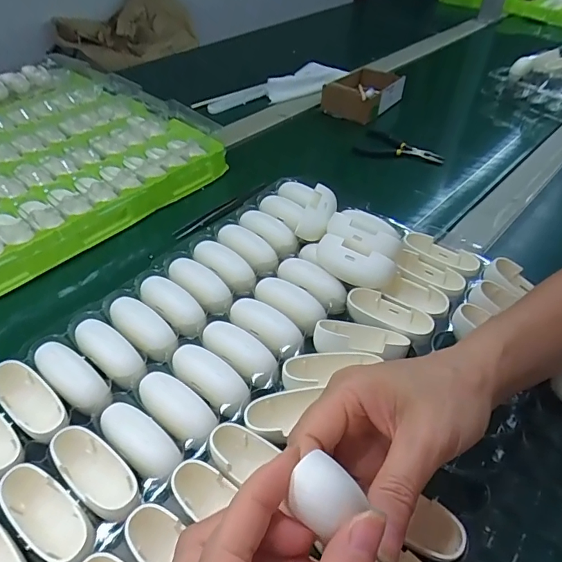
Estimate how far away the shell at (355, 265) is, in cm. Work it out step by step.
Opposite edges: (316, 249), (391, 279)
Actual span ≈ 6.8 cm
Span in the image = √((391 - 316)² + (279 - 249)²) = 81 px
Focal length ≈ 440 px
Depth = focal length · actual span / span in the image = 440 · 6.8 / 81 = 36.9 cm
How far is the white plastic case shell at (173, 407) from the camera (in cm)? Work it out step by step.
Opposite edges: (142, 378), (208, 436)
Actual span ≈ 5.9 cm
Span in the image = √((208 - 142)² + (436 - 378)²) = 88 px
Depth = focal length · actual span / span in the image = 440 · 5.9 / 88 = 29.5 cm
